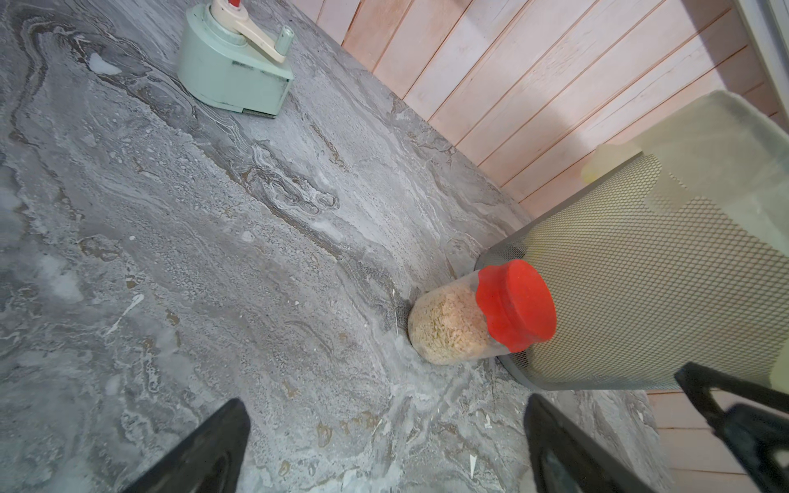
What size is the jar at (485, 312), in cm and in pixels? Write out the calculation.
Actual span ~ 13.3 cm
Edge pixels: (408, 331), (551, 297)
Span in pixels = sqrt((551 - 408)**2 + (331 - 297)**2) = 147 px
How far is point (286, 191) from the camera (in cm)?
28.1
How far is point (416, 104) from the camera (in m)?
0.538
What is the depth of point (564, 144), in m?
0.552
